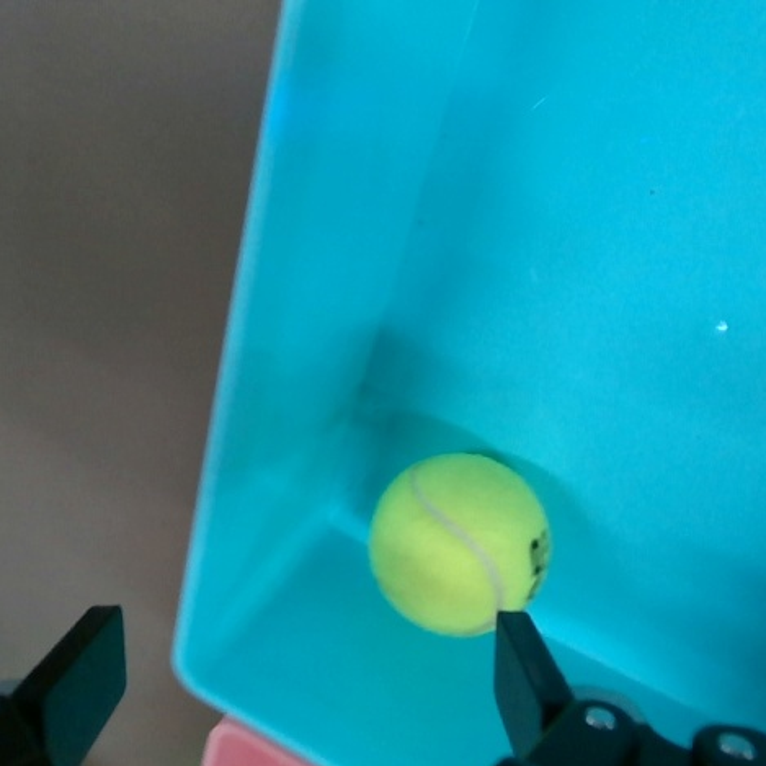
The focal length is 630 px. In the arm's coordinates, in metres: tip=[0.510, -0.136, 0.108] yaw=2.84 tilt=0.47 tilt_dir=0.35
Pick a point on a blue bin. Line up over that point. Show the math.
Blue bin: at (561, 237)
Going straight down, the gripper lands at: (392, 500)
Offset right in the picture ≈ 0.043 m
Offset up in the picture ≈ 0.085 m
Picture right, in the arm's axes = (cos(yaw), sin(yaw)) = (cos(2.84), sin(2.84)) = (-0.955, 0.297)
Picture up, in the arm's axes = (-sin(yaw), cos(yaw)) = (-0.297, -0.955)
Move = offset right × picture right + offset up × picture up = 0.043 × (-0.955, 0.297) + 0.085 × (-0.297, -0.955) = (-0.066, -0.068) m
New position = tip + move = (0.510, -0.136) + (-0.066, -0.068) = (0.444, -0.204) m
Distance to move = √((-0.066)² + (-0.068)²) = 0.095 m
Already lined up (within 0.02 m)? 0.095 ≥ 0.02, so no
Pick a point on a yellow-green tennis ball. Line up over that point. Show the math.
Yellow-green tennis ball: at (459, 526)
Going straight down, the gripper lands at: (392, 500)
Offset right in the picture ≈ 0.025 m
Offset up in the picture ≈ 0.001 m
Picture right, in the arm's axes = (cos(yaw), sin(yaw)) = (cos(2.84), sin(2.84)) = (-0.955, 0.297)
Picture up, in the arm's axes = (-sin(yaw), cos(yaw)) = (-0.297, -0.955)
Move = offset right × picture right + offset up × picture up = 0.025 × (-0.955, 0.297) + 0.001 × (-0.297, -0.955) = (-0.024, 0.006) m
New position = tip + move = (0.510, -0.136) + (-0.024, 0.006) = (0.486, -0.130) m
Distance to move = √((-0.024)² + 0.006²) = 0.025 m
Already lined up (within 0.02 m)? 0.025 ≥ 0.02, so no
